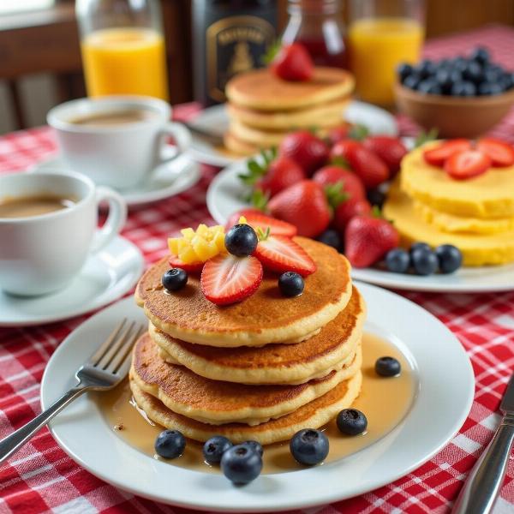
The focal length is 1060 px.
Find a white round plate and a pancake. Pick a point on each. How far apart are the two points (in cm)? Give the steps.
White round plate: at (295, 486), depth ≈ 52.7 cm
Pancake: at (224, 394), depth ≈ 56.5 cm
Offset in the image plane ≈ 5.4 cm
Depth offset = 56.5 - 52.7 = 3.8 cm
Total distance = √(offset in the image plane² + depth offset²) = √(5.4² + 3.8²) = 6.6 cm
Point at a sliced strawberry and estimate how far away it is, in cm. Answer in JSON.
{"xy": [263, 223], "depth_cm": 65.1}
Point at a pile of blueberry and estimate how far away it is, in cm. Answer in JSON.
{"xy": [424, 259], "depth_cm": 72.6}
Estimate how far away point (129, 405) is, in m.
0.597
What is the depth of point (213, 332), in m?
0.558
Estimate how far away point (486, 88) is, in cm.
97.4
